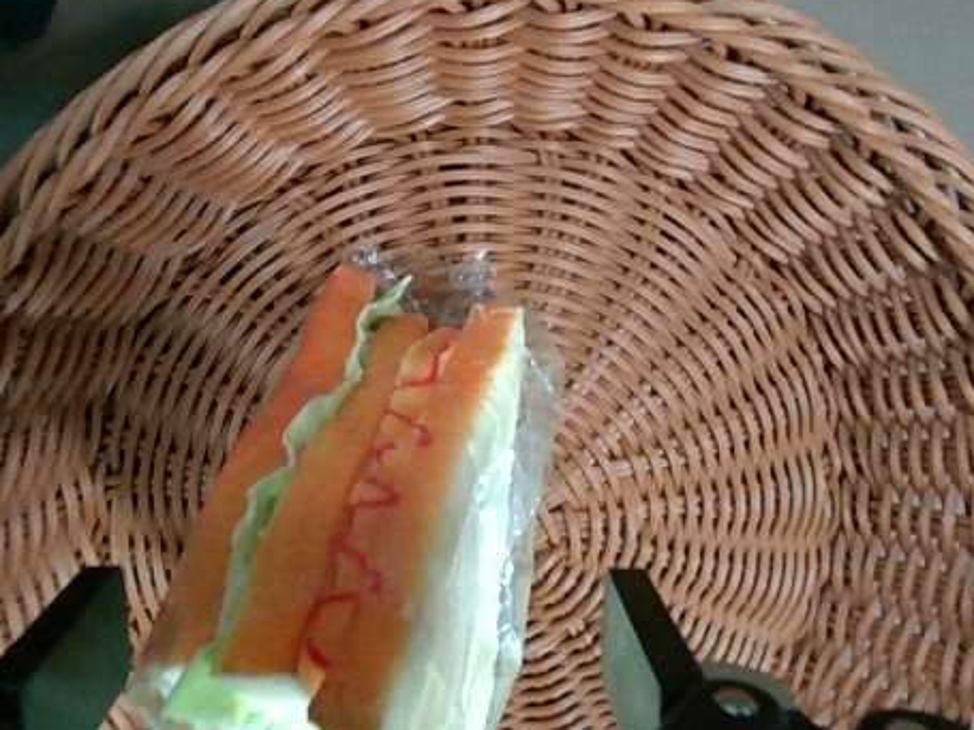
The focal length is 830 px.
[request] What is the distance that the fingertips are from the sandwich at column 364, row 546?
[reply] 31 millimetres.
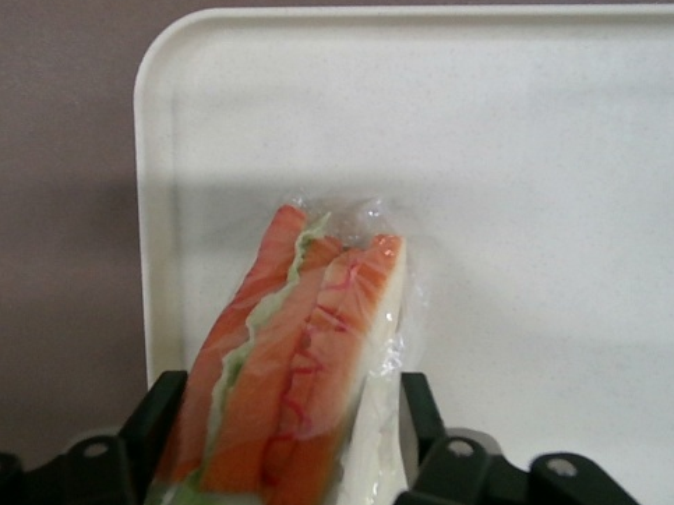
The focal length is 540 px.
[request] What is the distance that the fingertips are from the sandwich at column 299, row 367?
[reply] 29 millimetres.
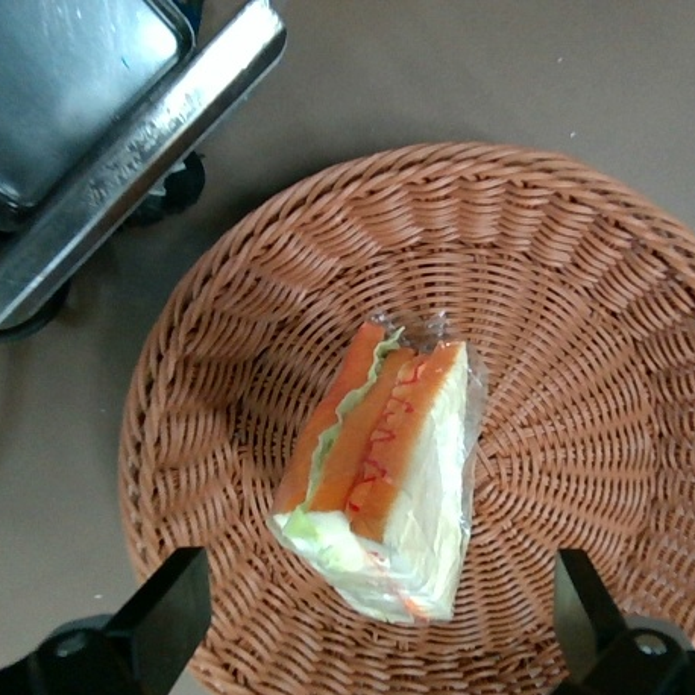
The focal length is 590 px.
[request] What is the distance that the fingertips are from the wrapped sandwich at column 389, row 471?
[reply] 35 millimetres.
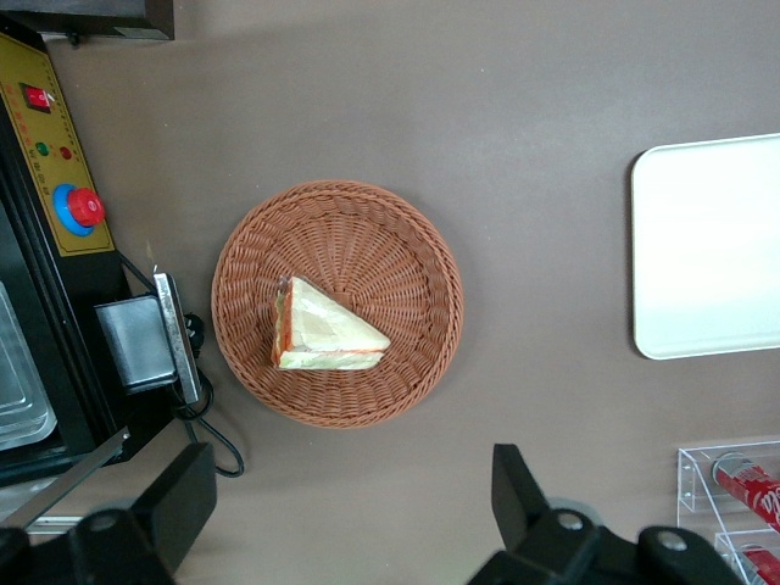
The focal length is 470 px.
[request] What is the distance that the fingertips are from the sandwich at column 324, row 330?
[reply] 355 millimetres.
